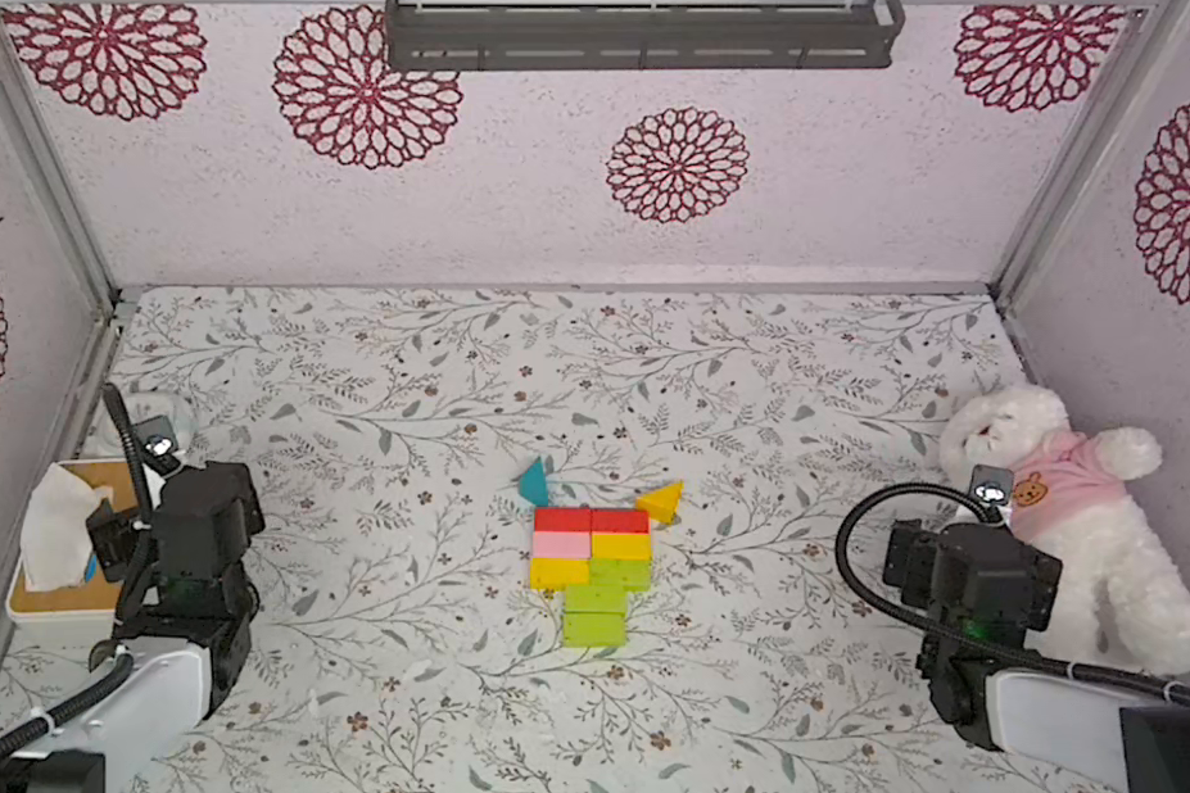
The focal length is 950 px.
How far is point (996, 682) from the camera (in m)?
0.66
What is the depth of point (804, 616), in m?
0.95
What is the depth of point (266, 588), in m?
0.97
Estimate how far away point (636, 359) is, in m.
1.17
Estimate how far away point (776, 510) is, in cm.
103.4
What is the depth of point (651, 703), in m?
0.90
